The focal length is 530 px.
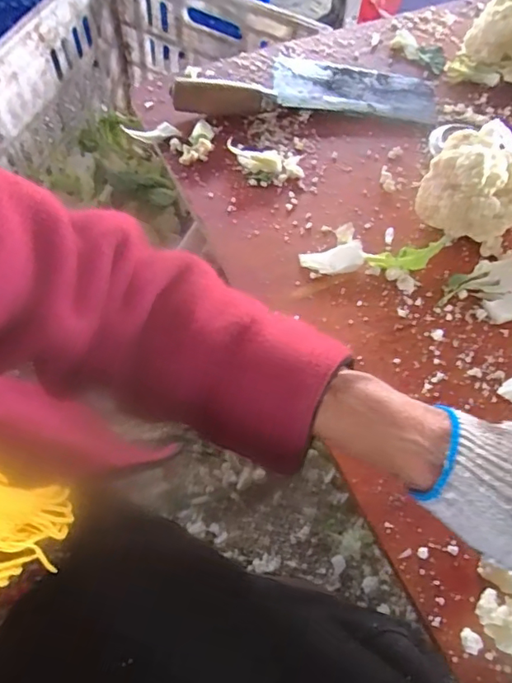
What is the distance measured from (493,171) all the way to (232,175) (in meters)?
0.226

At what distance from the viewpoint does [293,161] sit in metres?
0.508

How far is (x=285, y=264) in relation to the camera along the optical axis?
451 millimetres

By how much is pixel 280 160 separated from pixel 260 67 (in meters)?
0.146

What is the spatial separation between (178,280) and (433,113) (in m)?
0.387

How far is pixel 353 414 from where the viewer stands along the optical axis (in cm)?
25.9

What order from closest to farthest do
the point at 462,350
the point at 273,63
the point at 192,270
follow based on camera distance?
the point at 192,270 < the point at 462,350 < the point at 273,63

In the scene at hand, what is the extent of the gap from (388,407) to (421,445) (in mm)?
24

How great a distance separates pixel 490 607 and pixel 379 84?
1.676 ft

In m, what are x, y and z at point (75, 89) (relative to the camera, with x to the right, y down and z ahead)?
(-0.258, -0.363, 0.818)

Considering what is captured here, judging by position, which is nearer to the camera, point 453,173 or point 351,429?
point 351,429

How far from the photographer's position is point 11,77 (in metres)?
0.679

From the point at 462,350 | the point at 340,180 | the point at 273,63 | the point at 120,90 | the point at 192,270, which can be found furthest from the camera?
the point at 120,90

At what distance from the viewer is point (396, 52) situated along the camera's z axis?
602mm

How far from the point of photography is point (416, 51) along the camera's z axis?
60.0 centimetres

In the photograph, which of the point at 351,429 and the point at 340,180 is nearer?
the point at 351,429

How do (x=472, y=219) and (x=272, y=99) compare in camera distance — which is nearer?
(x=472, y=219)

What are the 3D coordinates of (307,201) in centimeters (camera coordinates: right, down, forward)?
(4.8, -12.3, 48.5)

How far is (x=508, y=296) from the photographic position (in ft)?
1.359

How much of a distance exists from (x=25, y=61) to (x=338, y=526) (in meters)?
0.703

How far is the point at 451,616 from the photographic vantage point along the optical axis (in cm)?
31.7

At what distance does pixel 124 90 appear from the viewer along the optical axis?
92.3 cm

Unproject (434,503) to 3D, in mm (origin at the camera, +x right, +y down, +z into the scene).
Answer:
(85, 77, 240)
